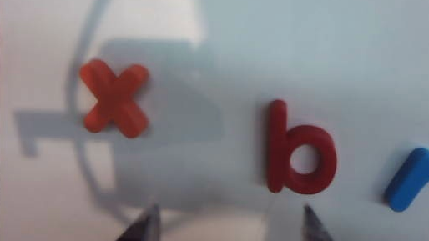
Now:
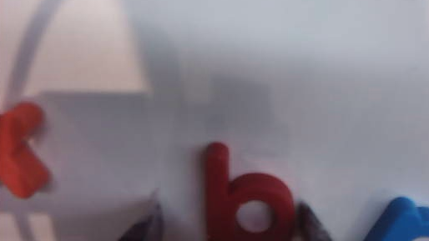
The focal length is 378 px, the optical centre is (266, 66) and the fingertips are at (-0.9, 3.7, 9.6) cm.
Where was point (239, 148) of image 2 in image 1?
[295, 104]
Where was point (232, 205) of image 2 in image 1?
[287, 151]
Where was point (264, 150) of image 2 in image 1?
[313, 107]
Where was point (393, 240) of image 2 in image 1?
[413, 180]
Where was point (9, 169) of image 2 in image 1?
[122, 115]
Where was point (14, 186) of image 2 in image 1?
[124, 129]
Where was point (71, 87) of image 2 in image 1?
[170, 55]
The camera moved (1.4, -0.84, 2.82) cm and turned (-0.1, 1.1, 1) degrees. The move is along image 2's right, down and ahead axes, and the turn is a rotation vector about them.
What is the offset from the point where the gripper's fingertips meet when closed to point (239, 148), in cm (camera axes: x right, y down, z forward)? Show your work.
Match in image 1: (295, 104)
Lens distortion: small
With the camera's turn undone = (295, 104) rotated by (0.1, -1.1, -1) degrees = (288, 103)
Shift in x = 288 − 239 = 49 px
Pixels from centre = 288 − 266 = 22 px
Depth = (focal length × move right − pixels from centre × move ahead) / shift = (378 × 1.4 − 22 × 2.82) / 49 = (529.2 − 62.04) / 49 = 467.16 / 49 = 9.5 cm
Right of the camera = (x − centre x) × depth / focal length = (239 − 266) × 9.5 / 378 = -0.7 cm
Down from the camera = (y − centre y) × depth / focal length = (148 − 66) × 9.5 / 378 = 2.1 cm
Offset = (right, down, depth) − fingertips = (-0.7, 2.1, 9.5) − (-0.9, 3.7, 9.6) = (0.2, -1.6, -0.1) cm
If I closed now, would that point be between the fingertips? maybe
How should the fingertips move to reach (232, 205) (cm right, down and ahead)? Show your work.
Match in image 1: (287, 151)
Lens distortion: small
With the camera's turn undone = (287, 151) rotated by (0.1, -1.1, -1) degrees = (281, 150)
Shift in y = 150 − 205 = -55 px
Pixels from centre = 150 − 66 = 84 px
Depth = (focal length × move down − pixels from centre × move ahead) / shift = (378 × (-0.84) − 84 × 2.82) / (-55) = (-317.52 − 236.88) / (-55) = -554.4 / (-55) = 10.1 cm
Right of the camera = (x − centre x) × depth / focal length = (232 − 266) × 10.1 / 378 = -0.9 cm
Down from the camera = (y − centre y) × depth / focal length = (205 − 66) × 10.1 / 378 = 3.7 cm
Offset = (right, down, depth) − fingertips = (-0.9, 3.7, 10.1) − (-0.9, 3.7, 9.6) = (0.0, 0.0, 0.5) cm
If I closed now, would that point be between the fingertips? yes
